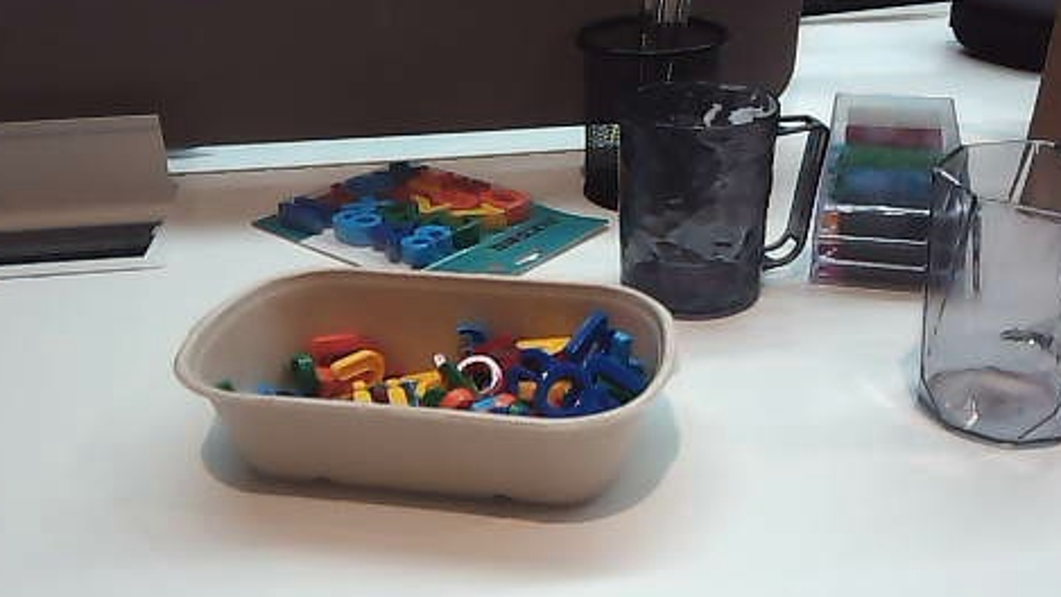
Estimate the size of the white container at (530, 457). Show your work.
Physical size ≈ 17.8 cm
Edges: (177, 360), (653, 401)
Size in pixels = √((653 - 177)² + (401 - 360)²) = 478 px
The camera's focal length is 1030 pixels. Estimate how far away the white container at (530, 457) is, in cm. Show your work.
Depth = focal length · physical size / size in pixels = 1030 · 17.8 / 478 = 38.4 cm
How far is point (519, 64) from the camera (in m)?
0.685
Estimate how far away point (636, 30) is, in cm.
63.4
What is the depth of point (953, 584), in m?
0.343
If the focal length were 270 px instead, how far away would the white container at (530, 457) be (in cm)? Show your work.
Depth = focal length · physical size / size in pixels = 270 · 17.8 / 478 = 10.1 cm
